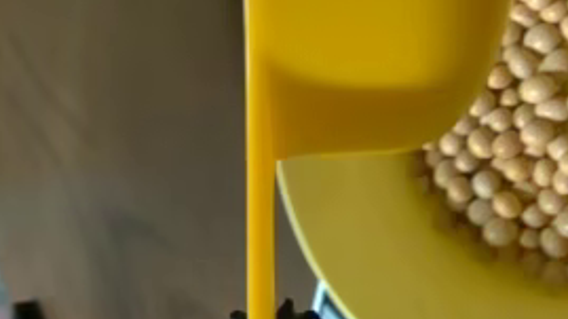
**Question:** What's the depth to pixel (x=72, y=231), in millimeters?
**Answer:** 550 millimeters

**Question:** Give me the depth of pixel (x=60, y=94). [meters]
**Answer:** 0.577 meters

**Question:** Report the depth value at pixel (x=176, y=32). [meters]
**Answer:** 0.400 meters

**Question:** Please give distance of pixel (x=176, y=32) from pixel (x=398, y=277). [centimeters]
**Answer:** 27.3 centimeters

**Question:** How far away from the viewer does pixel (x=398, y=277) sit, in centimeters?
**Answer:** 16.4 centimeters

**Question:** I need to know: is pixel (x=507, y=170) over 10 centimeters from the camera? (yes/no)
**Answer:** Yes

